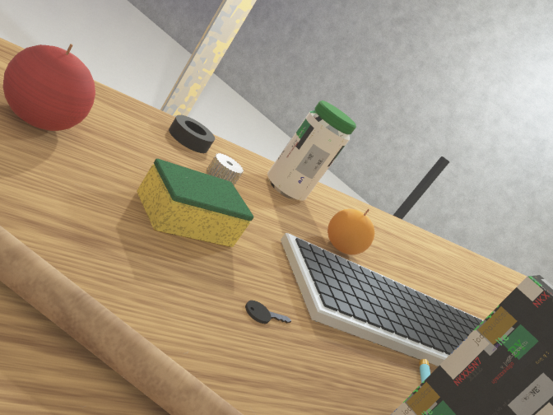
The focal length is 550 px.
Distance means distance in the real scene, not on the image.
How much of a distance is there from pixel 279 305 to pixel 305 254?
100 mm

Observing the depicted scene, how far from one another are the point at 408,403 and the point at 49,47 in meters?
0.430

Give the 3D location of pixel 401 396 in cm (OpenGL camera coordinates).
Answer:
(11.4, -17.2, -50.5)

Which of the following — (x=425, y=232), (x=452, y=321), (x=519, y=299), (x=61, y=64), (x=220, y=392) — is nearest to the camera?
(x=220, y=392)

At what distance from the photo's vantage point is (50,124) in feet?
1.615

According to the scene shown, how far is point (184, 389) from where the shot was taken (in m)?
0.317

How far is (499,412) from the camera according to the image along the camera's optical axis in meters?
0.397

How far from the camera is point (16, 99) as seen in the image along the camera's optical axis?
47.6 centimetres

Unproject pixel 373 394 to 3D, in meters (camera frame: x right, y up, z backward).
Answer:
(0.083, -0.161, -0.479)

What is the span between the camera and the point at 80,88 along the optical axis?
48.9 centimetres

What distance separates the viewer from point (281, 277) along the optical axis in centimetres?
55.7

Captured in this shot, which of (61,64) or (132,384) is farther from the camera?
(61,64)

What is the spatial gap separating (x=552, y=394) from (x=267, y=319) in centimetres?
21.7

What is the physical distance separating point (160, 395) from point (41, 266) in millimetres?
104

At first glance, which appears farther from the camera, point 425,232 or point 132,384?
point 425,232

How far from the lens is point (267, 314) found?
477 mm

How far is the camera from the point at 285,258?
598 millimetres
